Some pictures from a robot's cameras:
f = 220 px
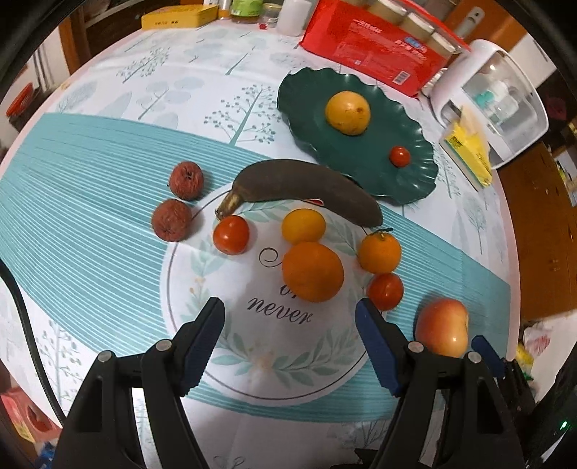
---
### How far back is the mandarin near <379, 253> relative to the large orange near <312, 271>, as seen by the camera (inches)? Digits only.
1.0

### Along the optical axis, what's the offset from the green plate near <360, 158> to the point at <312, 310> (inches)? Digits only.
-2.3

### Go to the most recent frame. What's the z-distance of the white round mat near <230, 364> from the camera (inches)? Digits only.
5.8

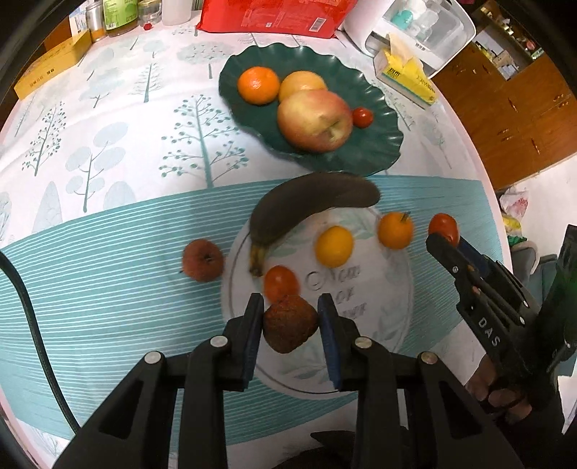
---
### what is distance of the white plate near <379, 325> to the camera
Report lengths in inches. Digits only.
7.9

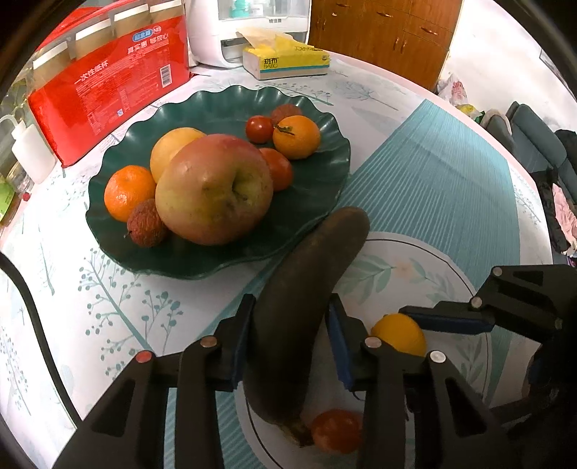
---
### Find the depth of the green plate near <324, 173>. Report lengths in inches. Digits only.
6.5

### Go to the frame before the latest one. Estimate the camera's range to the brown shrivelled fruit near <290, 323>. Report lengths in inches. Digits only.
4.0

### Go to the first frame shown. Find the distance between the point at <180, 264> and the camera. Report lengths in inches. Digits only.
6.3

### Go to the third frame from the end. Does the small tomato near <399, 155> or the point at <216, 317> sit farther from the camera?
small tomato near <399, 155>

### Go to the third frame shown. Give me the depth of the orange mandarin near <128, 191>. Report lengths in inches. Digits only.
4.8

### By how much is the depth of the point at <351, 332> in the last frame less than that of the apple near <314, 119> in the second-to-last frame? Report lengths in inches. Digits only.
2.8

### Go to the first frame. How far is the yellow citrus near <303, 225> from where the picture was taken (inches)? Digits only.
6.6

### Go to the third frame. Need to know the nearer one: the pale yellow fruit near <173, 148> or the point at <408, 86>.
pale yellow fruit near <173, 148>

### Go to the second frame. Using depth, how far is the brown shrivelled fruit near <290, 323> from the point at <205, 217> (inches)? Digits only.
4.6

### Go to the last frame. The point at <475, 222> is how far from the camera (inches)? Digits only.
6.8

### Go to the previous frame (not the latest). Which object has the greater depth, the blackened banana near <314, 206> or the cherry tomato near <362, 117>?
cherry tomato

